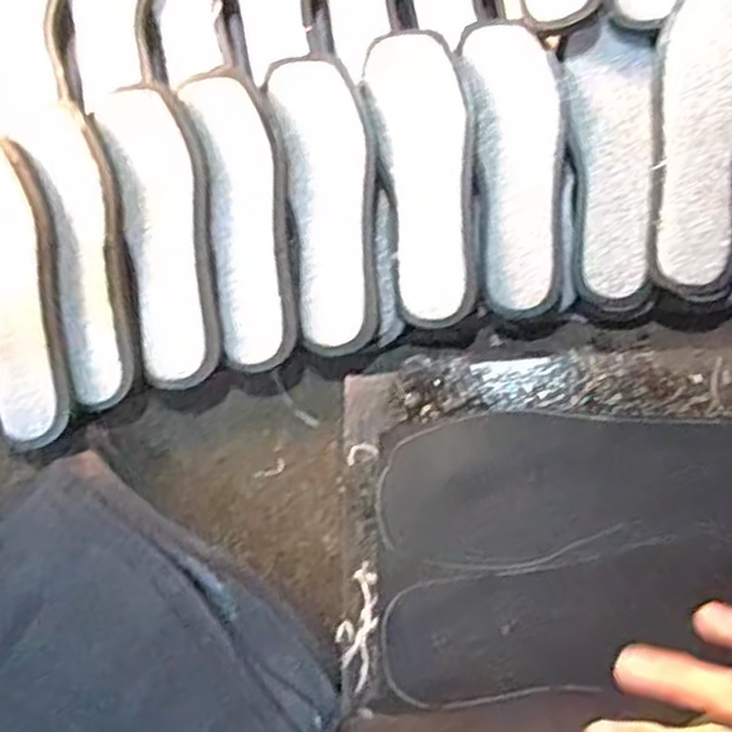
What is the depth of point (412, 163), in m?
0.589
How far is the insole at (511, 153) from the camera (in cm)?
61.0
